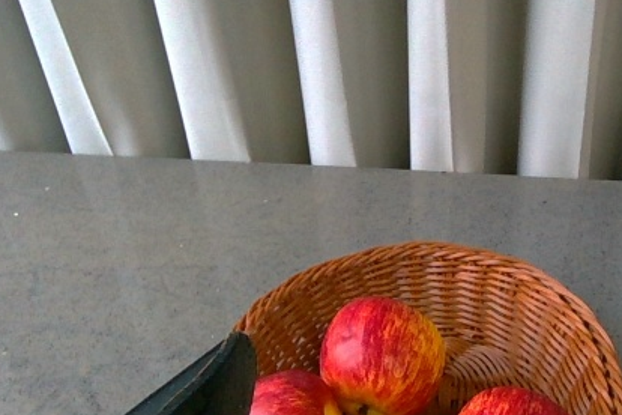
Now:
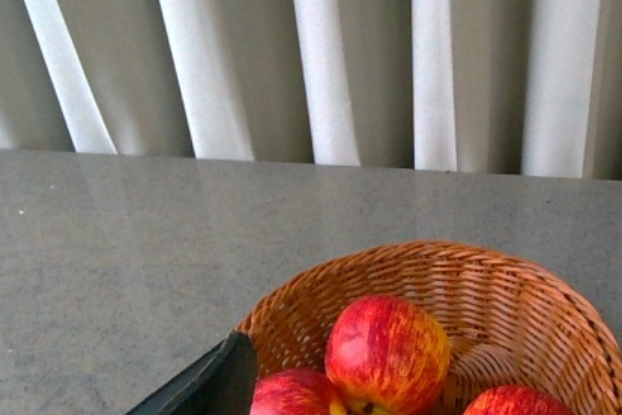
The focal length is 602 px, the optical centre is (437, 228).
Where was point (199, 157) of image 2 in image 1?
[195, 158]
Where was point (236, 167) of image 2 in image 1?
[232, 168]
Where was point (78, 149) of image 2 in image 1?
[74, 151]
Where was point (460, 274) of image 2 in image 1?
[455, 275]
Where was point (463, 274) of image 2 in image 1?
[458, 275]
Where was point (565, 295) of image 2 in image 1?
[560, 296]
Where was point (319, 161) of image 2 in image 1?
[315, 162]
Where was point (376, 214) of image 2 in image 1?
[372, 215]
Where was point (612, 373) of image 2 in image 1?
[607, 374]
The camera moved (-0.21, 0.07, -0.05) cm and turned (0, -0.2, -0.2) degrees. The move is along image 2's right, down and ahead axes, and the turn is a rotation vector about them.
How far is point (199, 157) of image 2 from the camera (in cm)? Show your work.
Match in image 1: (195, 158)
Lens distortion: small
With the camera's turn undone = (195, 158) rotated by (0, 0.2, 0.2) degrees = (198, 157)
Parallax in x = 198 - 199 = -1 px, too small to triangulate
Depth ≈ 73.8 cm
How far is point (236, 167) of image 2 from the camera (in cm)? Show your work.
Match in image 1: (232, 168)
Lens distortion: small
With the camera's turn undone = (232, 168) rotated by (0, 0.2, 0.2) degrees = (235, 167)
Parallax in x = 235 - 236 = -1 px, too small to triangulate
Depth ≈ 71.7 cm
